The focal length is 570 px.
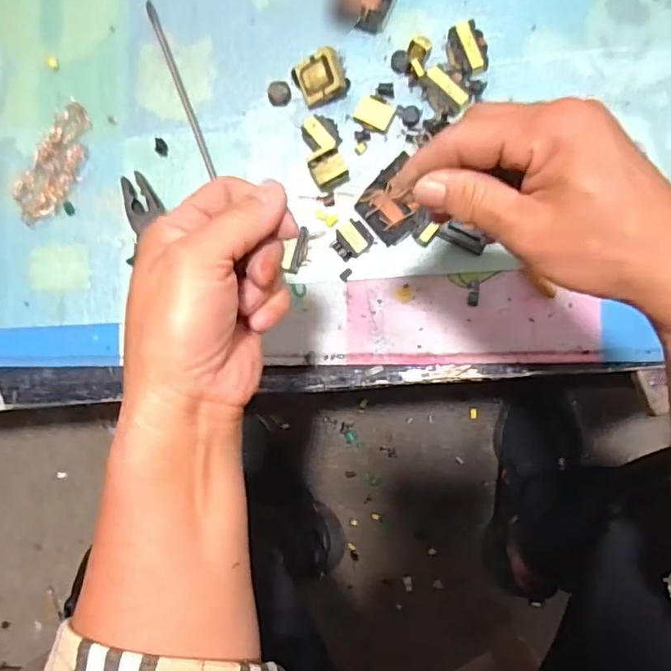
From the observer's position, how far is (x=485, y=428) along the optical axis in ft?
2.46

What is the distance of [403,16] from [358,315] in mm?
259

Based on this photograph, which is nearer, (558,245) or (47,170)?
(558,245)

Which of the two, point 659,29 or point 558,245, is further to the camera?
point 659,29

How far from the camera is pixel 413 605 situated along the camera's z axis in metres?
0.73

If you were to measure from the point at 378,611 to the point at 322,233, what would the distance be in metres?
0.52

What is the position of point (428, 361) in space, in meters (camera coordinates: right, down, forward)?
(0.078, 0.022, 0.475)

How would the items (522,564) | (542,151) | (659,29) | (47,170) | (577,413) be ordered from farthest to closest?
1. (577,413)
2. (522,564)
3. (47,170)
4. (659,29)
5. (542,151)

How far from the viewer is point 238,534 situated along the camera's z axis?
0.895 feet

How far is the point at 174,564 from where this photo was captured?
0.25 metres

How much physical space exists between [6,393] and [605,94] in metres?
0.59

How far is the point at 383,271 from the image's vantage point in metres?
0.48

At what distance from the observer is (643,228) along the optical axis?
21.8 cm

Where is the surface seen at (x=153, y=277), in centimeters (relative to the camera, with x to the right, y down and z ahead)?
(-7.6, -2.4, 23.6)

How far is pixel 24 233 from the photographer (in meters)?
0.52

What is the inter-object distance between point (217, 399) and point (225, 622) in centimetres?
10.7

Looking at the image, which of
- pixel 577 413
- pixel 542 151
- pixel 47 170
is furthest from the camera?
pixel 577 413

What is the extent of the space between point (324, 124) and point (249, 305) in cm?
27.7

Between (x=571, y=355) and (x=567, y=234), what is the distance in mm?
258

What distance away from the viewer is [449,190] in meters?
0.26

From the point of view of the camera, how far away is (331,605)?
740mm

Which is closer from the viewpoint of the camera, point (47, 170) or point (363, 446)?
point (47, 170)

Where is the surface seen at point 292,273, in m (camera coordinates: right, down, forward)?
(-0.037, -0.053, 0.488)
